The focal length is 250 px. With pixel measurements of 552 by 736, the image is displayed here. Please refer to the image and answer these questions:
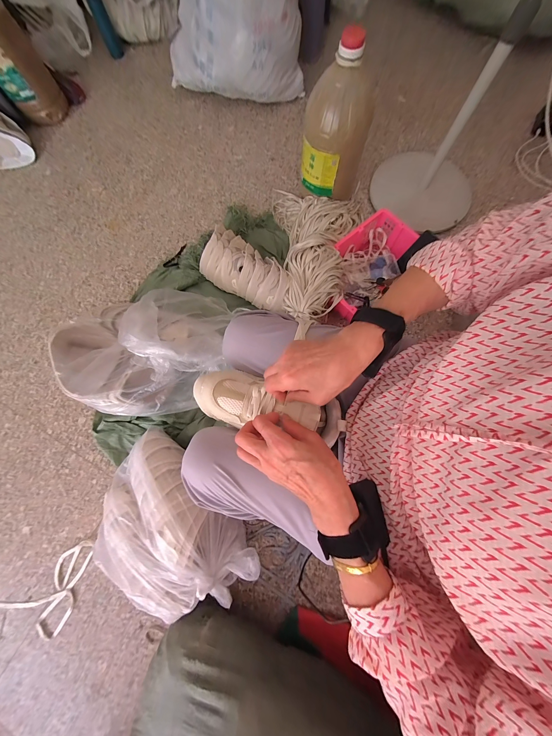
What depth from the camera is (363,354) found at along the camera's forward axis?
287 millimetres

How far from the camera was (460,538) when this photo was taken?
0.669 feet

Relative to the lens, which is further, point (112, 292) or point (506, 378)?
point (112, 292)

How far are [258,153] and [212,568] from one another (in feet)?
4.767

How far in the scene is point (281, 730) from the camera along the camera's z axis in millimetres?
422

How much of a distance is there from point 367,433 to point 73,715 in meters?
1.048

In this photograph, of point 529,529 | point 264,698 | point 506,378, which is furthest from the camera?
point 264,698

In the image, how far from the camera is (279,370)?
307mm

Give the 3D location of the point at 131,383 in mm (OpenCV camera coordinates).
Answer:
(-377, 40, 640)

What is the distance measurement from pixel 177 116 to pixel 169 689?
5.941 ft

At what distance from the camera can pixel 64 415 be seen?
804 mm

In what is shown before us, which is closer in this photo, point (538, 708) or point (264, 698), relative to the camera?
point (538, 708)

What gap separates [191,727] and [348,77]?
58.52 inches

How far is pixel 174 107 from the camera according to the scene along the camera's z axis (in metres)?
1.056

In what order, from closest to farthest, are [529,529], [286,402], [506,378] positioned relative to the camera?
[529,529]
[506,378]
[286,402]

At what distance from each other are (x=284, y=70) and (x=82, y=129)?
0.868 metres

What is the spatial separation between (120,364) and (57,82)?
1.297m

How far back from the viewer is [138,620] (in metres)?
0.668

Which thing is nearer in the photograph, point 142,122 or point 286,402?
point 286,402

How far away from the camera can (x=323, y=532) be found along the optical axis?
27.0 centimetres

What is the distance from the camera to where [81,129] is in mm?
1035

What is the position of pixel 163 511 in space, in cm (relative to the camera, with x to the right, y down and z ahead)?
(-25.3, 32.4, 55.4)

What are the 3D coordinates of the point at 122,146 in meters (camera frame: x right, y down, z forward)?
(-0.633, -0.917, 1.016)
